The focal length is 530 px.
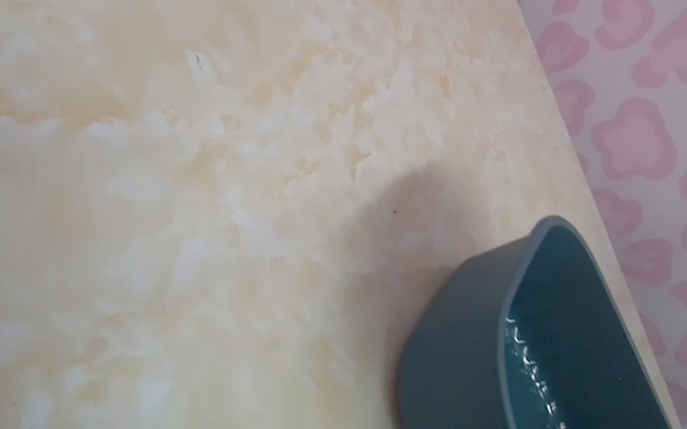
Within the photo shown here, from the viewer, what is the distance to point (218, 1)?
249 millimetres

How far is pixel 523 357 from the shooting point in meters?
0.362

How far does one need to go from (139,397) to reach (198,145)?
0.313 ft

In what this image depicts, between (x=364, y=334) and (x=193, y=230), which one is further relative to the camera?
(x=364, y=334)

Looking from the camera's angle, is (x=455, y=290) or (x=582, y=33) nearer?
(x=455, y=290)

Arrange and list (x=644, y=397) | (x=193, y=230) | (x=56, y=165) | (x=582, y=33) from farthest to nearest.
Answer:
1. (x=582, y=33)
2. (x=644, y=397)
3. (x=193, y=230)
4. (x=56, y=165)

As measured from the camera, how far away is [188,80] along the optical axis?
222 millimetres

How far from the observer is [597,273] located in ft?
1.080

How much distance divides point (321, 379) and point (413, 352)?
50 mm

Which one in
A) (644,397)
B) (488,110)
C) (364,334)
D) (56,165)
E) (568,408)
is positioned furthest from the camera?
(488,110)

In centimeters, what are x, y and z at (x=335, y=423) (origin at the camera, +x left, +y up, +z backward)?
(0.4, -8.6, -23.2)

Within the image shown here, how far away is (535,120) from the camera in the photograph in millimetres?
524

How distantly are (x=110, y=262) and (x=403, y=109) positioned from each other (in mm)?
222

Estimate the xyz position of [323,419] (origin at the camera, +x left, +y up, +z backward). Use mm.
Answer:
(9, -83, -228)

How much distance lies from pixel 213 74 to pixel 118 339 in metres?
0.117

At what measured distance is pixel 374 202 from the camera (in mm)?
296

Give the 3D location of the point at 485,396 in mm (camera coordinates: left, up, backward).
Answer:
(-57, -69, -217)

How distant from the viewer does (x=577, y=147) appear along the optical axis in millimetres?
645

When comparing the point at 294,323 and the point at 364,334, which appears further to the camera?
the point at 364,334

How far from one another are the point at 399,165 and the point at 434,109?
0.074m

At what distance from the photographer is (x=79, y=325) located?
0.539 ft

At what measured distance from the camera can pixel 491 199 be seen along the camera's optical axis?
405 mm

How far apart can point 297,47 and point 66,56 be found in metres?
0.127
